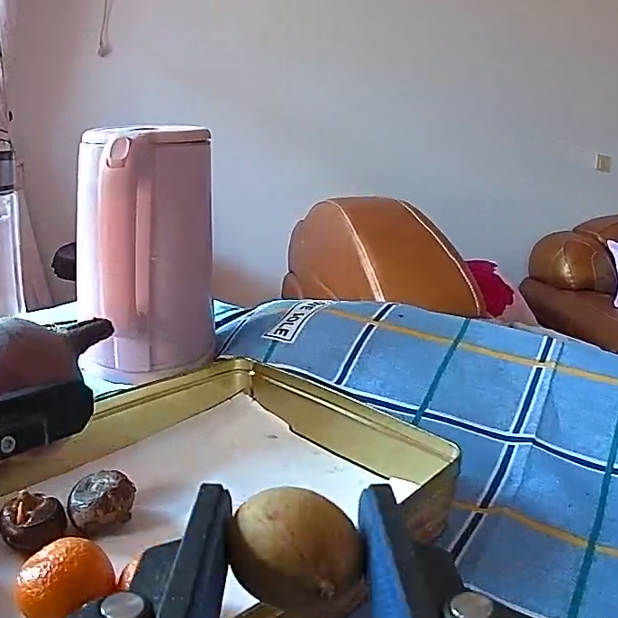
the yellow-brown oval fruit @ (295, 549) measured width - 26 millimeters
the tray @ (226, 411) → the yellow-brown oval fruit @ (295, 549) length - 320 millimeters
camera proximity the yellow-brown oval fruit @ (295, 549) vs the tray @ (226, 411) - The yellow-brown oval fruit
